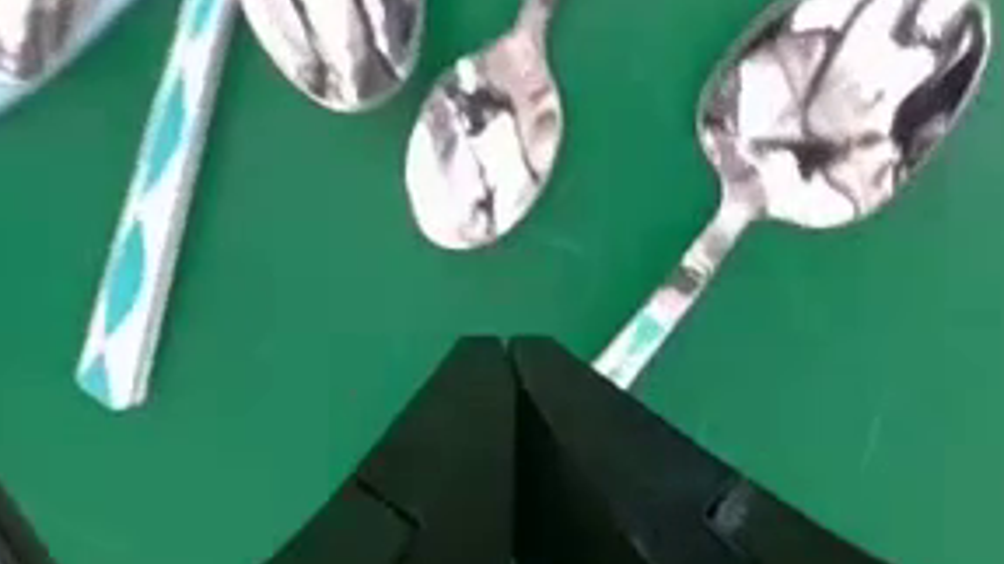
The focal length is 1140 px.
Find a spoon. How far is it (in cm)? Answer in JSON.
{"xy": [841, 89], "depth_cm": 20.4}
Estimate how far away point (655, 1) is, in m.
0.23
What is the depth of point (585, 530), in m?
0.08
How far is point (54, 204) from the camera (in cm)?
26.9
